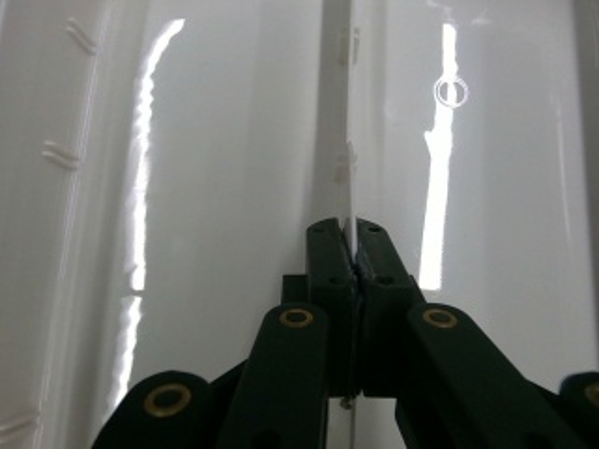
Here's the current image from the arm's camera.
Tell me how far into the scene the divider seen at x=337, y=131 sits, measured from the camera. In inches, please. about 7.2 in
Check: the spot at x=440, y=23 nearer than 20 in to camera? yes
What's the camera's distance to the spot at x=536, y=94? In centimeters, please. about 18.5 cm
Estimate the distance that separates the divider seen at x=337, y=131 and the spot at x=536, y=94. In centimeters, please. about 9.4 cm
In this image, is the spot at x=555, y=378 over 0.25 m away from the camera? no
